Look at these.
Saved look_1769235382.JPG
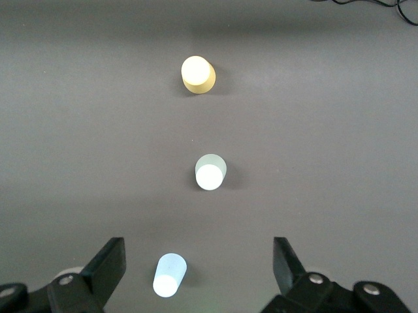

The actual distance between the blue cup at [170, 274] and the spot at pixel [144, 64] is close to 19.4 inches.
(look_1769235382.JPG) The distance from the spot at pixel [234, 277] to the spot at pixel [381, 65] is 24.6 inches.
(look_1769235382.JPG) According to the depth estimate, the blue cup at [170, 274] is 23.0 inches from the camera.
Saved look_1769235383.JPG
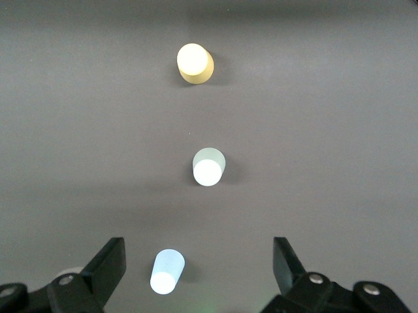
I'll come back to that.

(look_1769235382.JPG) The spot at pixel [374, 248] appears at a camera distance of 25.0 inches.
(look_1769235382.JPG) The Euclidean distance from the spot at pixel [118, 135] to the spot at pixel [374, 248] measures 27.5 inches.
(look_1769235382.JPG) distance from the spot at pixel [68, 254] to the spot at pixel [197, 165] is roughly 17.1 inches
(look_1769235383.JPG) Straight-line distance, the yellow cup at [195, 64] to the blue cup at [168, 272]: 17.7 inches.
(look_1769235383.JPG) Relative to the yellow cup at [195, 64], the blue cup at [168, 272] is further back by 4.0 inches.
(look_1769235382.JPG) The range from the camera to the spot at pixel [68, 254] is 26.4 inches.
